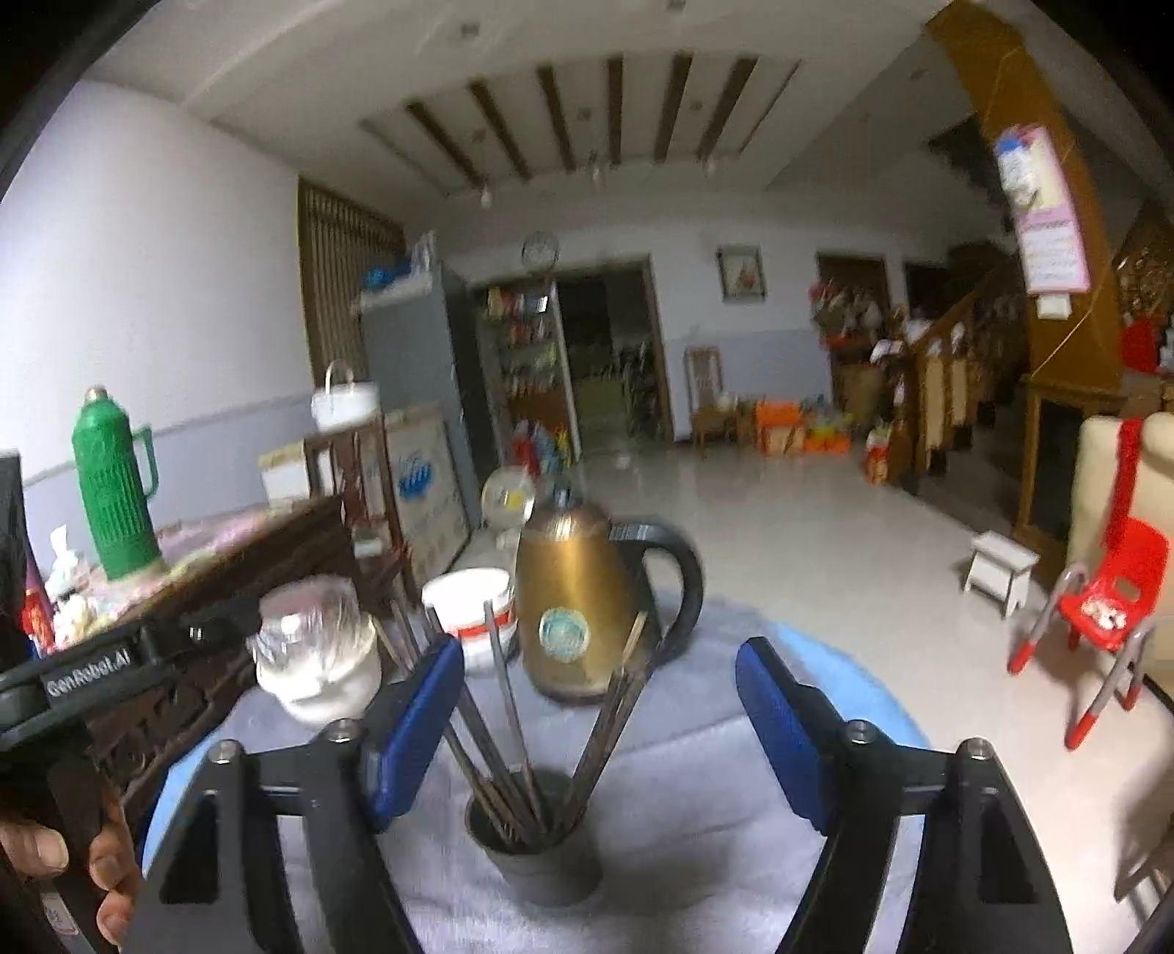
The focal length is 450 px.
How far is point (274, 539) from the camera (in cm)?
67.4
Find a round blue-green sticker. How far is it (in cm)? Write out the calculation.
Pixel: (564, 634)
Opposite edges: (538, 634), (588, 634)
Span in the image = 588 - 538 = 50 px
Actual span: about 5.2 cm
Distance = focal length * actual span / span in the image = 450 * 5.2 / 50 = 46.8 cm
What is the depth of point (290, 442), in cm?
193.1
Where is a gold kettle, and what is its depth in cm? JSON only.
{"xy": [580, 581], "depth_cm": 44.7}
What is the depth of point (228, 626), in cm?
13.8
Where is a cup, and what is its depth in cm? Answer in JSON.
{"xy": [560, 875], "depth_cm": 23.1}
